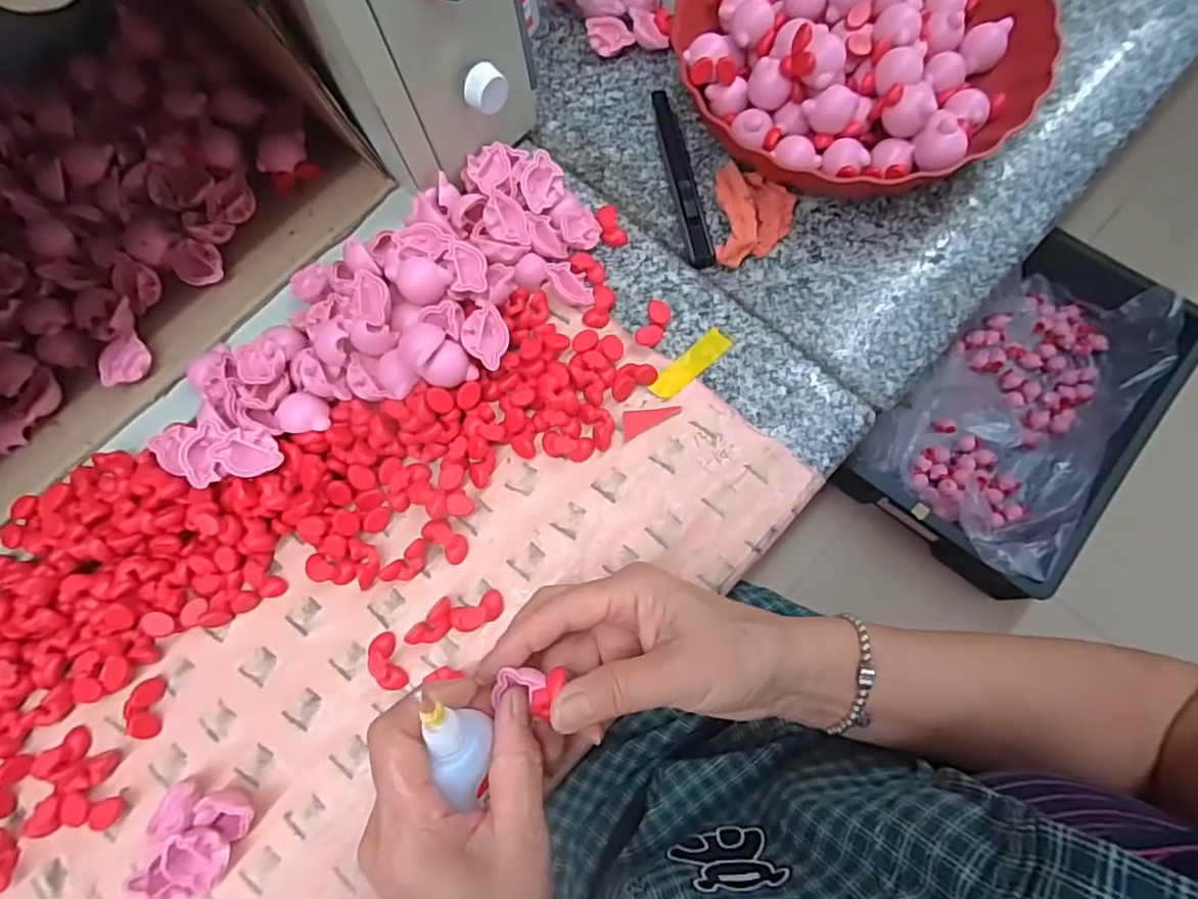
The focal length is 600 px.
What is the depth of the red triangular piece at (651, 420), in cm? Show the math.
Edges: (623, 439), (680, 407)
Actual span parallel to the image plane ≈ 4.1 cm
Apparent span = √((680 − 623)² + (439 − 407)²) = 65 px
Depth = focal length × actual span ÷ apparent span = 600 × 4.1 ÷ 65 = 37.8 cm
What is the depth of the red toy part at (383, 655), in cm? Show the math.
Edges: (381, 633), (398, 690)
Actual span parallel to the image plane ≈ 3.3 cm
Apparent span = √((398 − 381)² + (690 − 633)²) = 59 px
Depth = focal length × actual span ÷ apparent span = 600 × 3.3 ÷ 59 = 33.6 cm
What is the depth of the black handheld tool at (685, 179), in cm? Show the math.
Edges: (660, 90), (704, 268)
Actual span parallel to the image plane ≈ 13.1 cm
Apparent span = √((704 − 660)² + (268 − 90)²) = 183 px
Depth = focal length × actual span ÷ apparent span = 600 × 13.1 ÷ 183 = 43.0 cm
